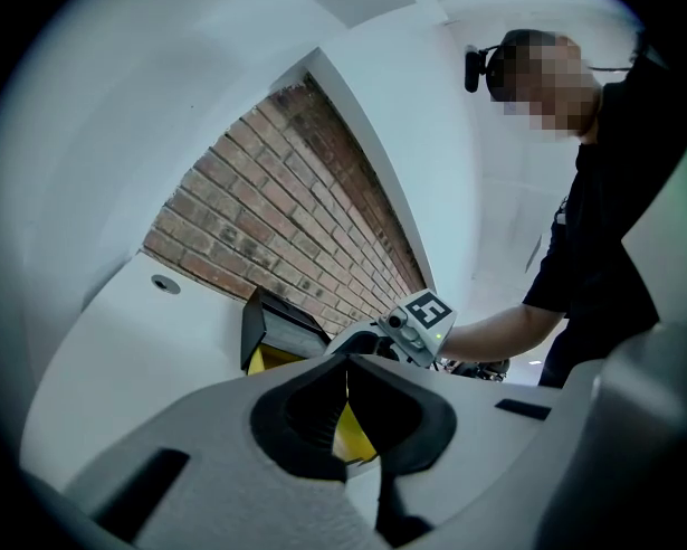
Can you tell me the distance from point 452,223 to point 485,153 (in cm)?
130.4

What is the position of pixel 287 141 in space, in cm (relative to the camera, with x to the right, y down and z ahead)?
(-17.1, -40.5, 41.8)

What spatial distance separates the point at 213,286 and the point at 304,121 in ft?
1.91

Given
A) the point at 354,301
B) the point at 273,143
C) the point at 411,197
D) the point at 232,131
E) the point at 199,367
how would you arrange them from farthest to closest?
the point at 354,301
the point at 411,197
the point at 273,143
the point at 232,131
the point at 199,367

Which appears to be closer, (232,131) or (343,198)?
(232,131)

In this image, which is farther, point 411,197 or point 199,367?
point 411,197

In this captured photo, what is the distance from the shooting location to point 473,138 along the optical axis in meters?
1.05

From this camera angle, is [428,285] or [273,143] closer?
[273,143]

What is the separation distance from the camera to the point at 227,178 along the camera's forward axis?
1.168 ft

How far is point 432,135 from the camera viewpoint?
62.7cm

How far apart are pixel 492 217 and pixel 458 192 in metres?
1.66

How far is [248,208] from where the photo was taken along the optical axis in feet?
1.38

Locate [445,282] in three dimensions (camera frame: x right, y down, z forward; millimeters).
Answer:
(969, 73, 1467)

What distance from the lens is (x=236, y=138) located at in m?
0.33

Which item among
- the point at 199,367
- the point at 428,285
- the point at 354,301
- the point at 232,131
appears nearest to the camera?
the point at 199,367

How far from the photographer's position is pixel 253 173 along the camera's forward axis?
394 mm

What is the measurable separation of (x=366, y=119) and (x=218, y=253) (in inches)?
23.31

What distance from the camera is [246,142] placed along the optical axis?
0.35m

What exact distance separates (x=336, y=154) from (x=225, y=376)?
2.272ft

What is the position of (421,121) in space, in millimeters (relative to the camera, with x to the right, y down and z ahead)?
(344, -676, 543)

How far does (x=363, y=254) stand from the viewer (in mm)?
802

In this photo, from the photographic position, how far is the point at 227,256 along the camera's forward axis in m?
0.42

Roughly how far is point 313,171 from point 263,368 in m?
0.56
